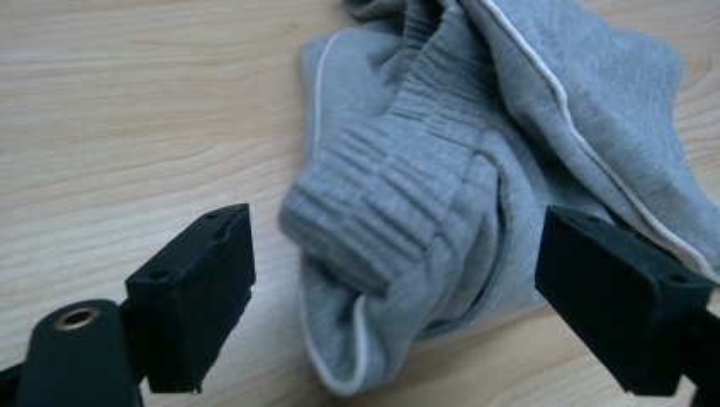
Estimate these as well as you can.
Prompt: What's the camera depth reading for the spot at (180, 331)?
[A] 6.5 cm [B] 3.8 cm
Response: A

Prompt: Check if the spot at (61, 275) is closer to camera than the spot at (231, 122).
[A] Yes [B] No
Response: A

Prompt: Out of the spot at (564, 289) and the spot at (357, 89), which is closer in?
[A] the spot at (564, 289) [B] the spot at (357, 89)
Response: A

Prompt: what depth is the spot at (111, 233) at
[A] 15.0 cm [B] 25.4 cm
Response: A

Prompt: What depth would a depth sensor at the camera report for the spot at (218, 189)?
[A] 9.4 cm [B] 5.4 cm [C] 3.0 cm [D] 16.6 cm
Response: D

